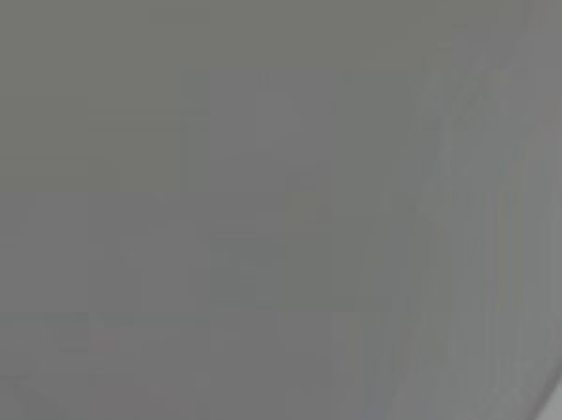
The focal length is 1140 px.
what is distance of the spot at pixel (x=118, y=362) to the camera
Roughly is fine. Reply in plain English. Seen from the camera, the spot at pixel (x=118, y=362) lies at a depth of 38 cm.
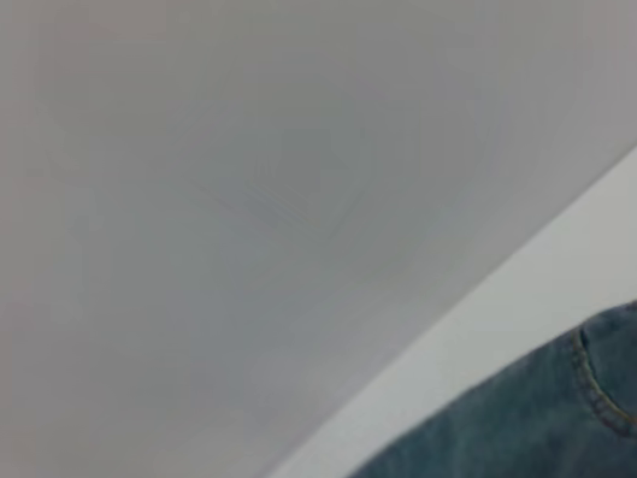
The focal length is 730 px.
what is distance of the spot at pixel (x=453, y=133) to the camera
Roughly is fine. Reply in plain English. Seen from the camera, the spot at pixel (x=453, y=133) lies at a depth of 41 cm.
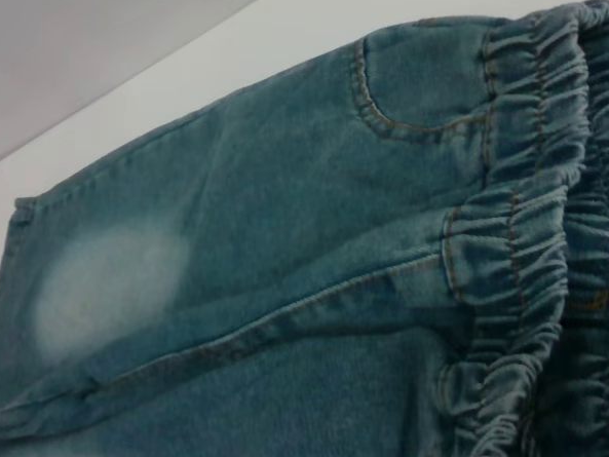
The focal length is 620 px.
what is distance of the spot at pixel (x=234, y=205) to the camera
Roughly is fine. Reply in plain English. Seen from the camera, the spot at pixel (x=234, y=205) lies at a depth of 37 cm.
